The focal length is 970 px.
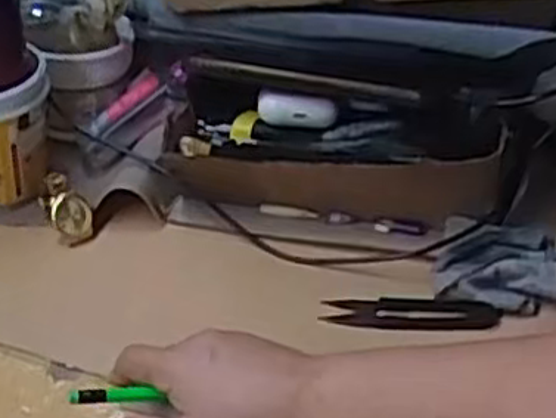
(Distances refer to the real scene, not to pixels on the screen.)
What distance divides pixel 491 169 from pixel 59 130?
0.305m

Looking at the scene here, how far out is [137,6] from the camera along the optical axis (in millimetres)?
699

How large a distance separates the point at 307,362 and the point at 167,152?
0.231 metres

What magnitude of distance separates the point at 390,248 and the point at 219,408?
215mm

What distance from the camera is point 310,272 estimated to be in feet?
2.047

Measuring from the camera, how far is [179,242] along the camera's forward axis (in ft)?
2.113

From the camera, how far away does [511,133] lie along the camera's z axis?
2.101ft

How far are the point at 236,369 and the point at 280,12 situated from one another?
0.298 m

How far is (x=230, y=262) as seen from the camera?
2.104 ft

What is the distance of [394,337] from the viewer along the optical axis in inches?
22.50

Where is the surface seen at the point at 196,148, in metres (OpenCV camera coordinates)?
(-0.053, -0.039, 0.625)

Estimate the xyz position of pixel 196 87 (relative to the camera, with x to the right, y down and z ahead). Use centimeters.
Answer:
(-5.5, -8.0, 64.8)

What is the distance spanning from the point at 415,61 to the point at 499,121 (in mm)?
72

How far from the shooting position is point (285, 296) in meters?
0.611

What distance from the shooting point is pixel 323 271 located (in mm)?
620

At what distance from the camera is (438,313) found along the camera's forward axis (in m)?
0.579

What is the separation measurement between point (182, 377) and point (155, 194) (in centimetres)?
22.4

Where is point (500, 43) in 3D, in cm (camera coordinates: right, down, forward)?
(13.7, -10.2, 62.0)
